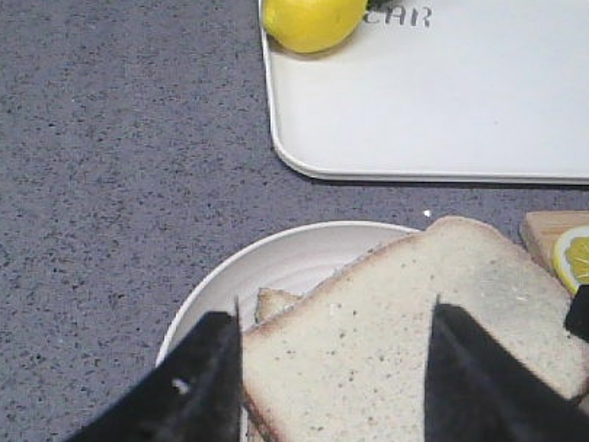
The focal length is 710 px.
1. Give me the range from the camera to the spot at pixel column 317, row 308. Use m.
Close to 0.305m.
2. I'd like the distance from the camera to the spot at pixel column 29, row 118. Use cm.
43.4cm, roughly.
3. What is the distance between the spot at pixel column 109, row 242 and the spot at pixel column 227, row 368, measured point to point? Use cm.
It comes to 29.0cm.
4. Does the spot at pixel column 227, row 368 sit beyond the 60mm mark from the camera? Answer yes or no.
Yes.
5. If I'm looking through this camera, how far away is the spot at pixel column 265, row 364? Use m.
Somewhere near 0.294m.
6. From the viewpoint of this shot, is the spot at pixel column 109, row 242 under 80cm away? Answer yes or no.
Yes.
